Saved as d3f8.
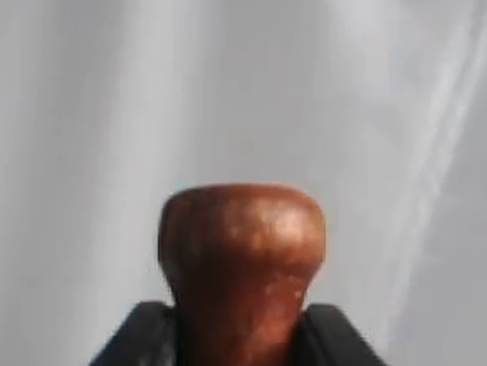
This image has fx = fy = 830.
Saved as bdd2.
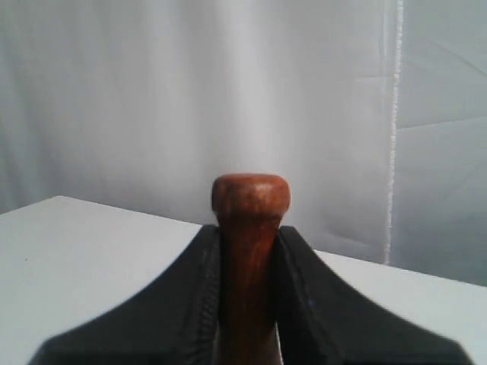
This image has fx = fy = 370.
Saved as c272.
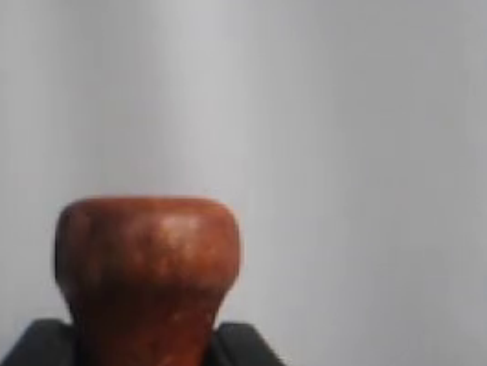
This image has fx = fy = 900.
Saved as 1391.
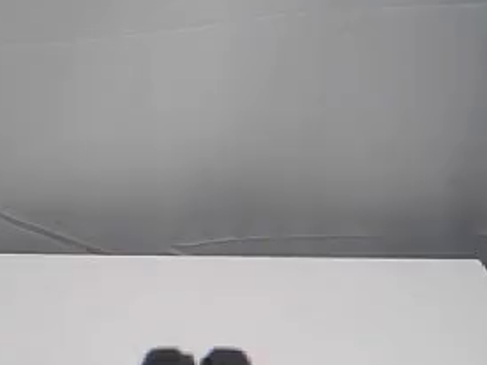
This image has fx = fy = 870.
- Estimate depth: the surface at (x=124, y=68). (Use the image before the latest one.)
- 600 mm
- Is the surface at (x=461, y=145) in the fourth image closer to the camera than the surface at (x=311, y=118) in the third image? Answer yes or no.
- No
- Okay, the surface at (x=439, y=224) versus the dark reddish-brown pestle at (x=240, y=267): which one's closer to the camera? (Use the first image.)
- The dark reddish-brown pestle at (x=240, y=267)
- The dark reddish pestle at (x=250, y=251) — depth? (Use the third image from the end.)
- 101 mm
